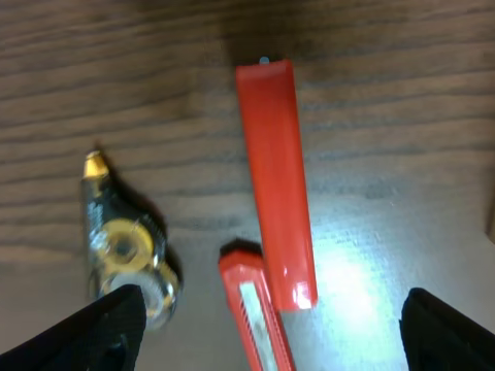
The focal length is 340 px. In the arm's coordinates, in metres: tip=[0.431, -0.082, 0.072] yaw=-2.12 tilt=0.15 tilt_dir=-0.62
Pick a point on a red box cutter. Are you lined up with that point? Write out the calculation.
Red box cutter: at (270, 283)
Where the gripper would land: (268, 239)
Offset right in the image: about 0.001 m
Offset up in the image: about -0.021 m
Image right, in the arm's axes = (cos(yaw), sin(yaw)) = (cos(-2.12), sin(-2.12)) = (-0.522, -0.853)
Image up, in the arm's axes = (-sin(yaw), cos(yaw)) = (0.853, -0.522)
Move = offset right * image right + offset up * image up = 0.001 * (-0.522, -0.853) + (-0.021) * (0.853, -0.522) = (-0.018, 0.010) m
Target = tip + move = (0.431, -0.082) + (-0.018, 0.010) = (0.413, -0.072) m
Length of the move = sqrt((-0.018)^2 + 0.010^2) = 0.021 m
Lined up (within 0.02 m)? 0.021 >= 0.02, so no
